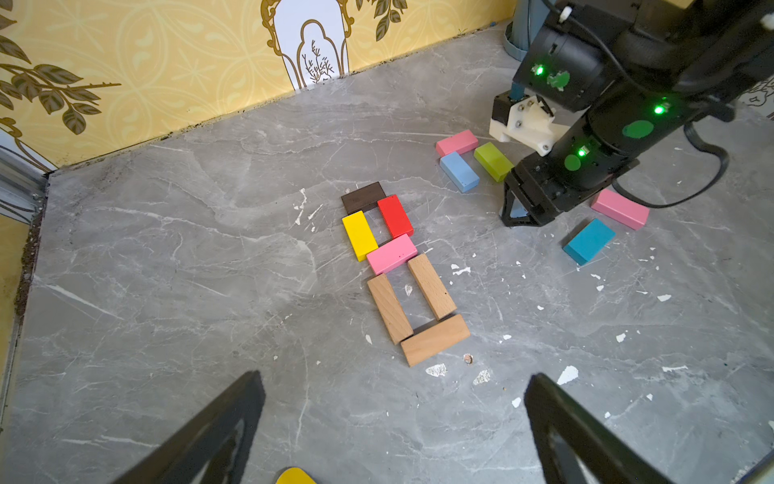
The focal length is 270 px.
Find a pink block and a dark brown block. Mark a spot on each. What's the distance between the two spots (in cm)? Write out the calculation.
Pink block: at (399, 249), depth ≈ 34.2 cm
Dark brown block: at (358, 200), depth ≈ 38.3 cm
Gap across the image ≈ 8.3 cm
Depth gap = 38.3 − 34.2 = 4.1 cm
Total distance = √(gap across the image² + depth gap²) = √(8.3² + 4.1²) = 9.3 cm
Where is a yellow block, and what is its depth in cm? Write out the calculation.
Position in the image: (356, 224)
Opposite edges: (351, 214), (368, 252)
Size in pixels = √((368 − 351)² + (252 − 214)²) = 42 px
Real size ≈ 5.7 cm
Depth = focal length × real size ÷ size in pixels = 270 × 5.7 ÷ 42 = 36.6 cm
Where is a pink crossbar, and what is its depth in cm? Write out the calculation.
Position in the image: (463, 142)
Opposite edges: (438, 152), (475, 137)
Size in pixels = √((475 − 438)² + (152 − 137)²) = 40 px
Real size ≈ 6.6 cm
Depth = focal length × real size ÷ size in pixels = 270 × 6.6 ÷ 40 = 44.5 cm
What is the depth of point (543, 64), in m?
0.20
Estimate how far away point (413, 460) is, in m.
0.26
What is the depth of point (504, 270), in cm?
34.0
